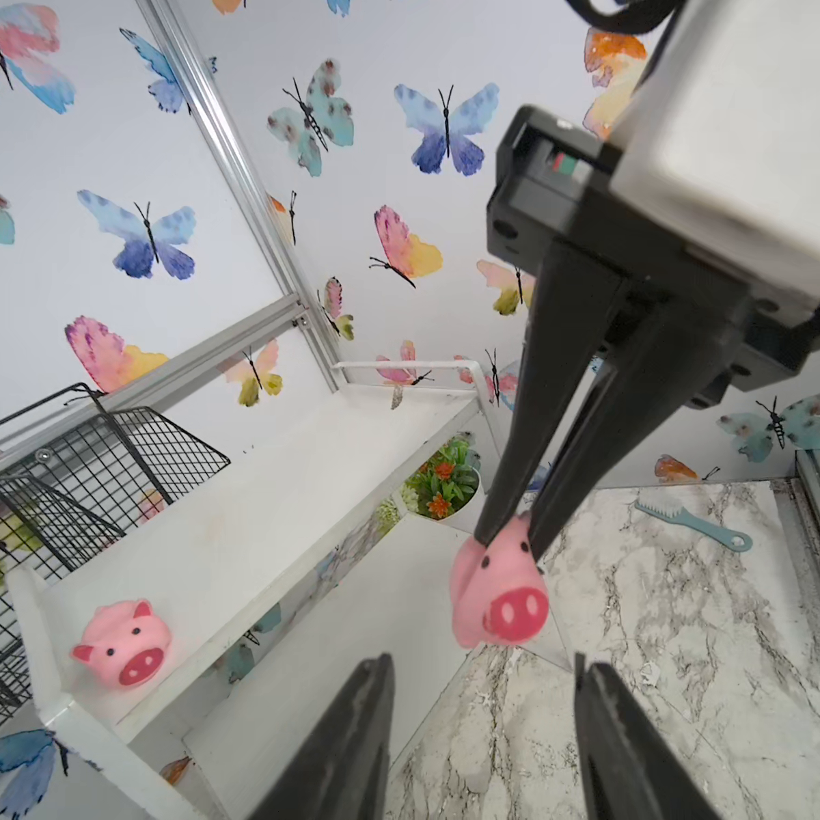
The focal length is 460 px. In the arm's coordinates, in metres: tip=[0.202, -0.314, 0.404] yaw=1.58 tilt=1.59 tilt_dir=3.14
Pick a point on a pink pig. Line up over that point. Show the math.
Pink pig: at (499, 590)
Where the gripper would land: below the image
Gap right in the image ≈ 0.005 m
Gap up in the image ≈ 0.019 m
Image right, in the arm's axes = (cos(yaw), sin(yaw)) = (cos(1.58), sin(1.58)) = (-0.009, 1.000)
Image up, in the arm's axes = (-sin(yaw), cos(yaw)) = (-1.000, -0.009)
Move = gap right * image right + gap up * image up = 0.005 * (-0.009, 1.000) + 0.019 * (-1.000, -0.009) = (-0.019, 0.005) m
Target = tip + move = (0.202, -0.314) + (-0.019, 0.005) = (0.183, -0.309) m
Distance to move = sqrt((-0.019)^2 + 0.005^2) = 0.01965 m
Already lined up (within 0.02 m)? 0.01965 < 0.02, so yes
